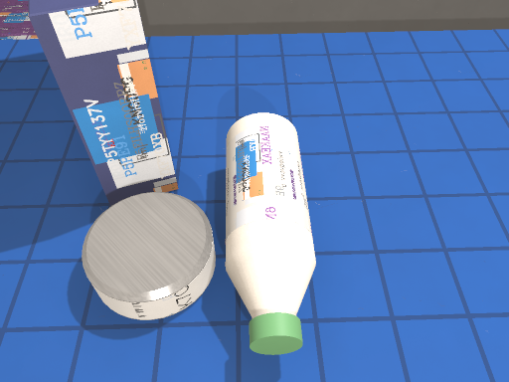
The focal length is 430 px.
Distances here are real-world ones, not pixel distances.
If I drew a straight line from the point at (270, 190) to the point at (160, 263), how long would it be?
8 cm
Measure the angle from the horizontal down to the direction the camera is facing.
50 degrees
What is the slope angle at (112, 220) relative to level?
0 degrees
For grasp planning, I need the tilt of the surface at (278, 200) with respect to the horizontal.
13 degrees
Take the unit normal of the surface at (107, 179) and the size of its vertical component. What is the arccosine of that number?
90 degrees
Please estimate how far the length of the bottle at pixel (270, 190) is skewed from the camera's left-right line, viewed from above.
88 degrees
